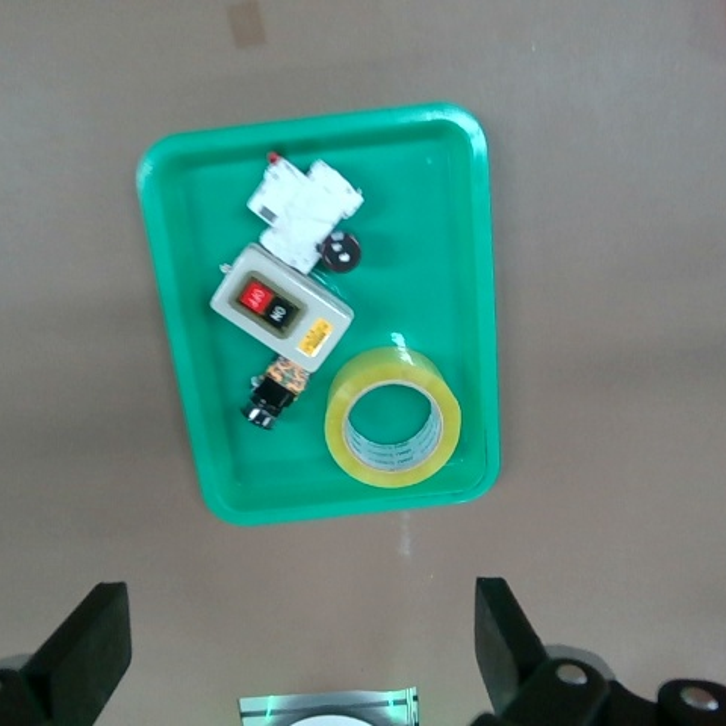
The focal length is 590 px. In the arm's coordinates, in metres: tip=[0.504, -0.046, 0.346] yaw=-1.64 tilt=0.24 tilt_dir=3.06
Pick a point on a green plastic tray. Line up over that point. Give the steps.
Green plastic tray: at (419, 291)
Where the gripper would land: (328, 324)
Offset right in the image ≈ 0.075 m
Offset up in the image ≈ 0.014 m
Image right, in the arm's axes = (cos(yaw), sin(yaw)) = (cos(-1.64), sin(-1.64)) = (-0.069, -0.998)
Image up, in the arm's axes = (-sin(yaw), cos(yaw)) = (0.998, -0.069)
Move = offset right * image right + offset up * image up = 0.075 * (-0.069, -0.998) + 0.014 * (0.998, -0.069) = (0.009, -0.076) m
New position = tip + move = (0.504, -0.046) + (0.009, -0.076) = (0.513, -0.122) m
Distance to move = sqrt(0.009^2 + (-0.076)^2) = 0.077 m
Lined up before the move (within 0.02 m)? 0.077 >= 0.02, so no
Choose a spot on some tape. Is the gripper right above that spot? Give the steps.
Tape: at (406, 462)
Where the gripper would land: (328, 324)
Offset right in the image ≈ 0.062 m
Offset up in the image ≈ -0.124 m
Image right, in the arm's axes = (cos(yaw), sin(yaw)) = (cos(-1.64), sin(-1.64)) = (-0.069, -0.998)
Image up, in the arm's axes = (-sin(yaw), cos(yaw)) = (0.998, -0.069)
Move = offset right * image right + offset up * image up = 0.062 * (-0.069, -0.998) + (-0.124) * (0.998, -0.069) = (-0.128, -0.053) m
New position = tip + move = (0.504, -0.046) + (-0.128, -0.053) = (0.376, -0.099) m
Distance to move = sqrt((-0.128)^2 + (-0.053)^2) = 0.139 m
Lined up (within 0.02 m)? 0.139 >= 0.02, so no
